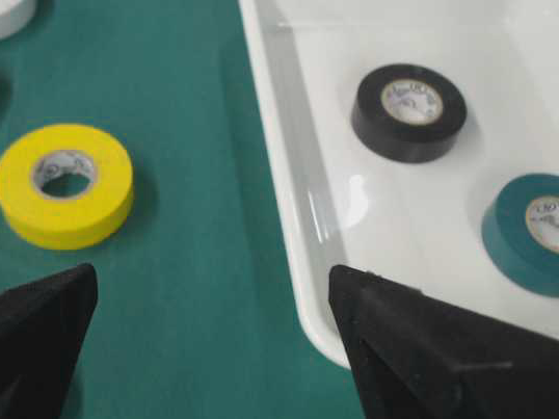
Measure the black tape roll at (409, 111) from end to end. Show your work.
Actual size ≈ 6.4 cm
Endpoints: (356, 100), (462, 127)
Apparent size = sqrt((462 - 356)^2 + (127 - 100)^2) = 109 px
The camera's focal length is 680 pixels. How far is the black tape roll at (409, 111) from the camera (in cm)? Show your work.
Depth = focal length * actual size / apparent size = 680 * 6.4 / 109 = 39.9 cm
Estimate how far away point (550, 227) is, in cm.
37.2
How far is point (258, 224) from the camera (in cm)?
37.8
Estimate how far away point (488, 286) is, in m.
0.36
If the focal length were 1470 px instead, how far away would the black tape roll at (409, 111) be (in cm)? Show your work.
Depth = focal length * actual size / apparent size = 1470 * 6.4 / 109 = 86.3 cm
